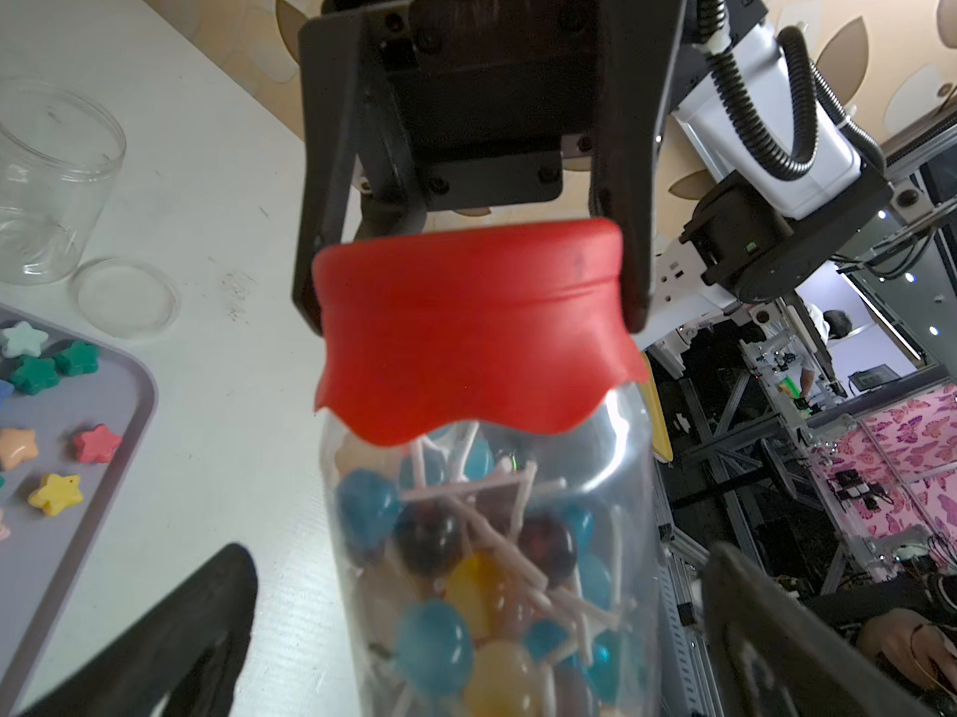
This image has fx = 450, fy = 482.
Suppose the picture is shown in a mirror. Does the lid near x=127, y=296 then appear on the left? no
Sideways bump of the lid near x=127, y=296 with the gripper: leading edge is right or left, camera view? left
